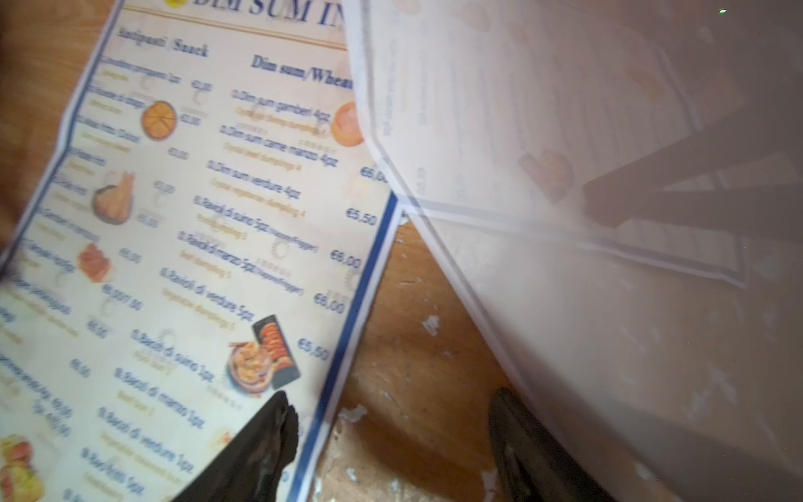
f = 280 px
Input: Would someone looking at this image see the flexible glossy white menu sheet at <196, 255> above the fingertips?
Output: Yes.
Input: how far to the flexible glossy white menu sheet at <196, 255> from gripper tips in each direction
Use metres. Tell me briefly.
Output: Estimate: 0.093 m left, 0.025 m up and 0.053 m forward.
